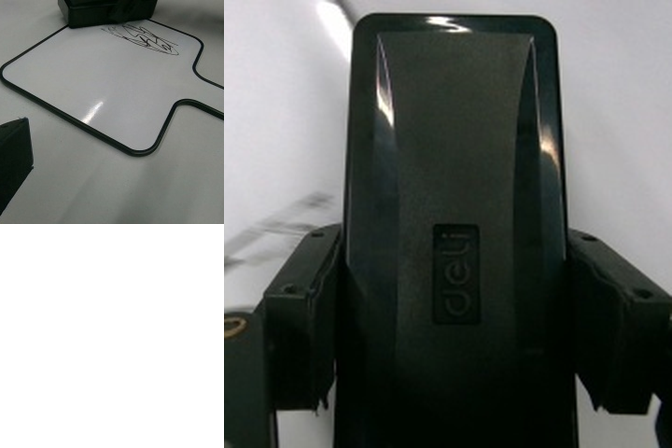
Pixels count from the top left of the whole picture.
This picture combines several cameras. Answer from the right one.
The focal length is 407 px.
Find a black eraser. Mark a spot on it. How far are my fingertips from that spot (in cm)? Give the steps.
Where the fingertips would meet: at (438, 247), depth ≈ 11.2 cm
Black eraser: at (450, 224), depth ≈ 7.6 cm
Forward = object depth − fingertip depth = 7.6 − 11.2 = -3.6 cm
Right of the fingertips ≈ 0.0 cm
Down from the fingertips ≈ -0.6 cm
Total distance = √(forward² + right² + down²) = √((-3.6)² + 0.0² + (-0.6)²) = 3.6 cm
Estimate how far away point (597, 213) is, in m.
0.14
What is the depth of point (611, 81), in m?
0.15
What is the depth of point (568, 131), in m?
0.14
